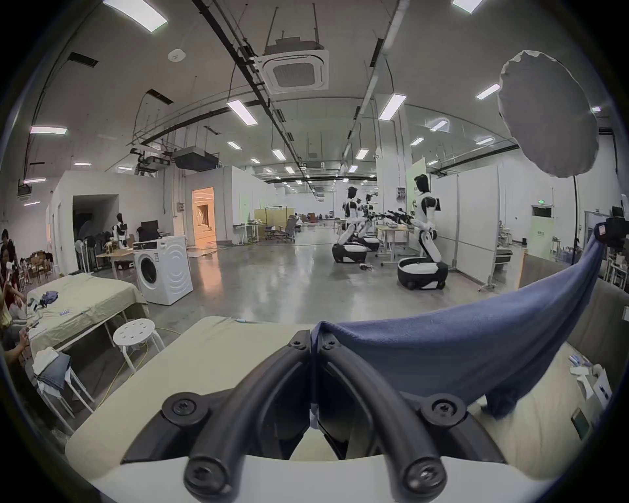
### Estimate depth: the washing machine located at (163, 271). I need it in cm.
about 179.4 cm

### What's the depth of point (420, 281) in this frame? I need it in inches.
about 87.5 in

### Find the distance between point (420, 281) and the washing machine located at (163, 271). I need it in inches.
about 130.4 in

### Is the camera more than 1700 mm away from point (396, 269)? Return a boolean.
true

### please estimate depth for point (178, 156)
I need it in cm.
about 452.2 cm

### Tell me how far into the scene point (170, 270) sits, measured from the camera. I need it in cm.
about 191.3 cm

